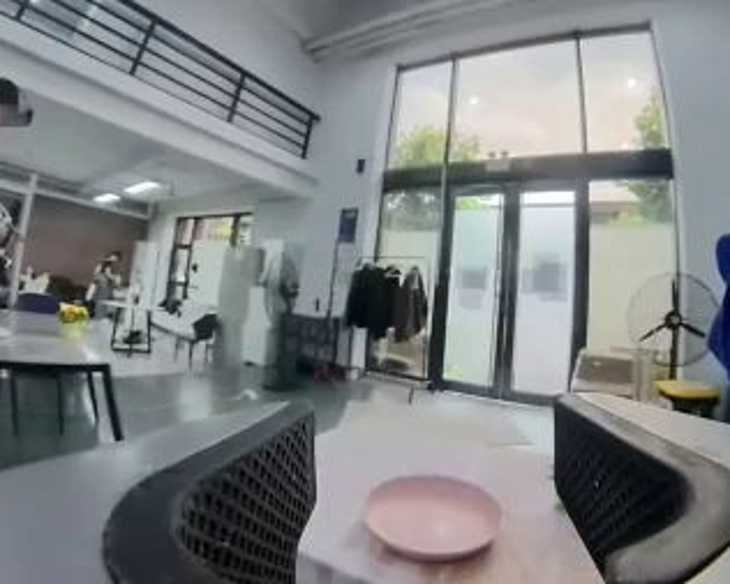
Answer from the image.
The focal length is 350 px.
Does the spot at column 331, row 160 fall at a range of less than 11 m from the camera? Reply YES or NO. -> YES
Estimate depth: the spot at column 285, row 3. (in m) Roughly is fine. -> 4.0 m
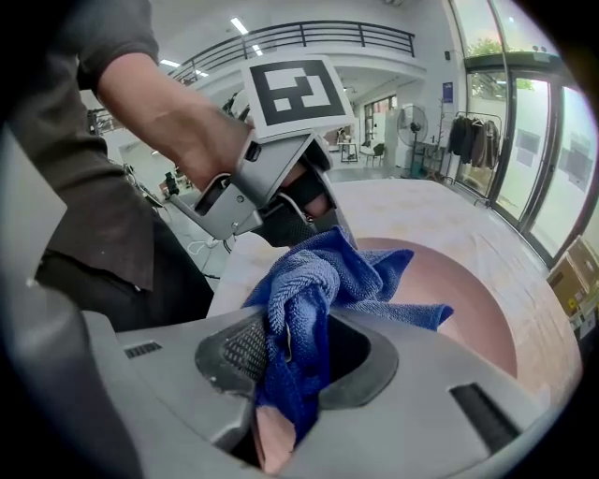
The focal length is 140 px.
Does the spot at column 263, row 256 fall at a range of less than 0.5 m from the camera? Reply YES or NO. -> YES
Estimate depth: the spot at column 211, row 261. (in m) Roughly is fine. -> 1.4 m
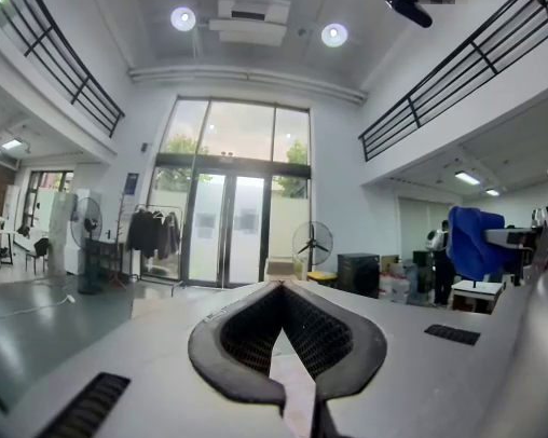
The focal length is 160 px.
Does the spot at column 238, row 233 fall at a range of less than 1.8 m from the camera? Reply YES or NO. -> NO
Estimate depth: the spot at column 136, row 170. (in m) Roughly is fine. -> 2.7 m
